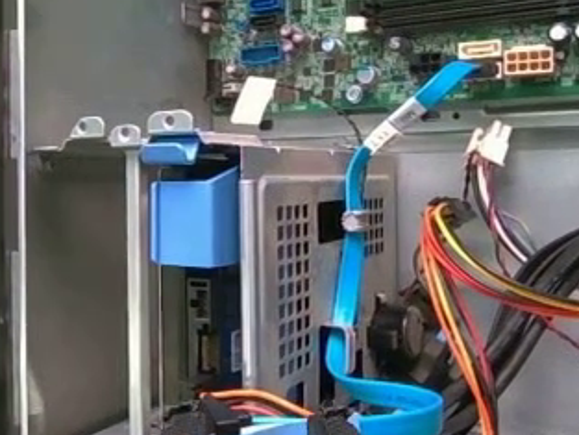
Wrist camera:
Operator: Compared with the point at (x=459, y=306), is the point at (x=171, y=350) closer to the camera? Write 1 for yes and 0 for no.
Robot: 1
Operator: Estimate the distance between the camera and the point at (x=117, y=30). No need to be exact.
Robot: around 32 centimetres
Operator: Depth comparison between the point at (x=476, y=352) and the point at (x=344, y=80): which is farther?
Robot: the point at (x=344, y=80)
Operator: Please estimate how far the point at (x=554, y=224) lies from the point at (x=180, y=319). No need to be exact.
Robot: around 17 centimetres
